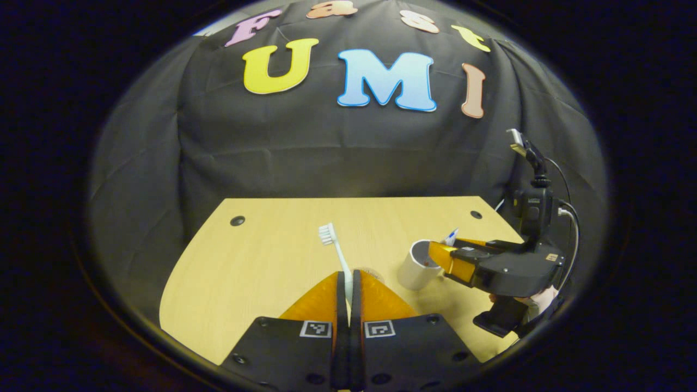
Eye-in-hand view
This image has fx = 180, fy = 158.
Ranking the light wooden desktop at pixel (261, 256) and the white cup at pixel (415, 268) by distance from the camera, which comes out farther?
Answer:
The light wooden desktop
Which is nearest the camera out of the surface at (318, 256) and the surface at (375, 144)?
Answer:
The surface at (318, 256)
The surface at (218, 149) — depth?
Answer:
Approximately 65.7 cm
